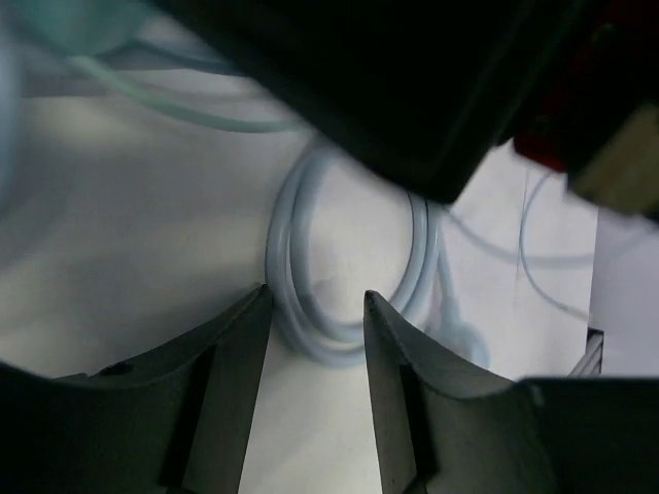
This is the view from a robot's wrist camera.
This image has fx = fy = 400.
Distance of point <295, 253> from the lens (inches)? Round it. 6 inches.
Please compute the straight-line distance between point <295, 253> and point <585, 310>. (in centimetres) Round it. 51 centimetres.
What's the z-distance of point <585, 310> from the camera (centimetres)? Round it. 53 centimetres.
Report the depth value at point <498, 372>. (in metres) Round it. 0.33 metres.
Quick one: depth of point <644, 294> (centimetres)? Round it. 56 centimetres.
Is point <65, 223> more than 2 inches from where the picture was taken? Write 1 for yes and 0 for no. 1
